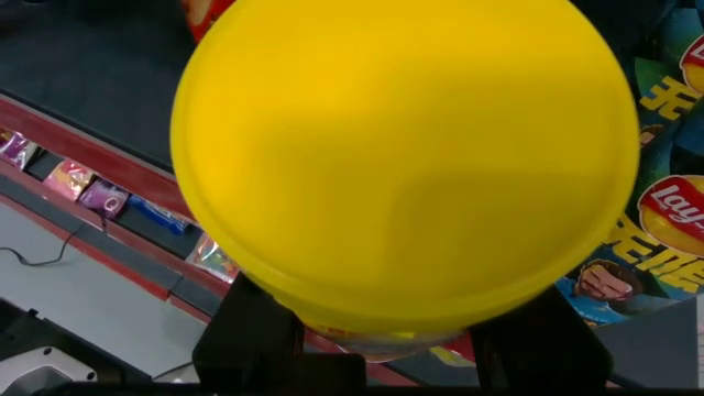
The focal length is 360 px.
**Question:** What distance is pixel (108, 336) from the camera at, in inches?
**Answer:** About 44.1 in.

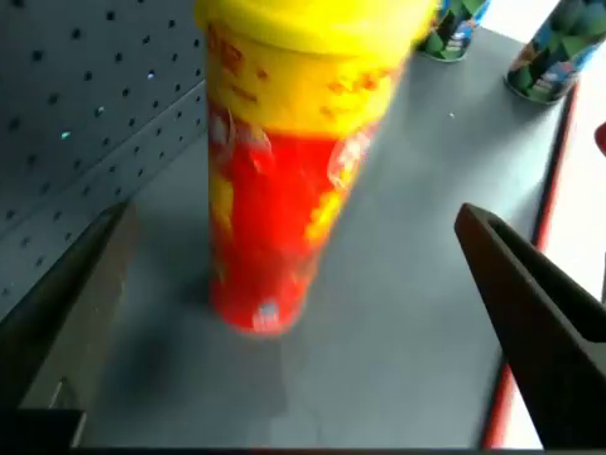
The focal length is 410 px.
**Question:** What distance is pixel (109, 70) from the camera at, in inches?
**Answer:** About 9.8 in.

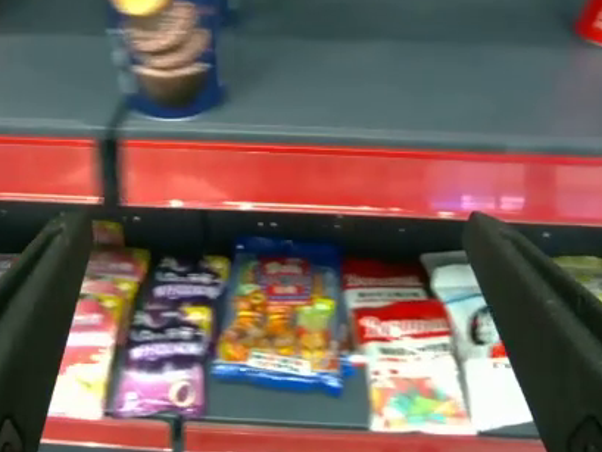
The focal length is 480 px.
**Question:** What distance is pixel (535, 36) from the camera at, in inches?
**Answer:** About 16.7 in.

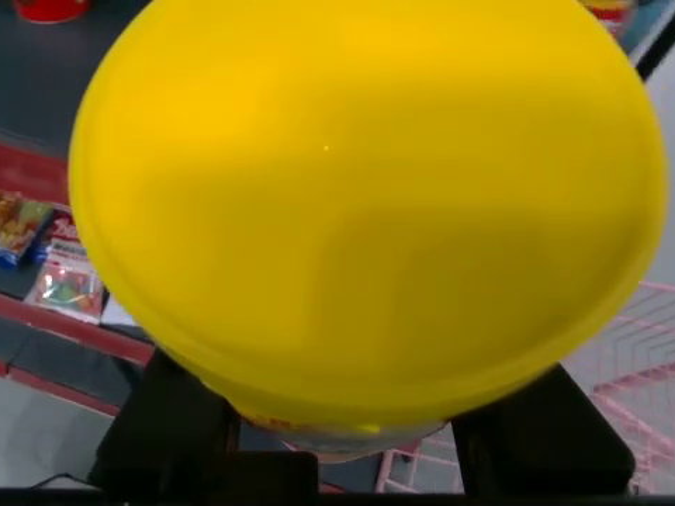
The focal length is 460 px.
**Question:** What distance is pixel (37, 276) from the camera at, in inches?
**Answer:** About 27.7 in.

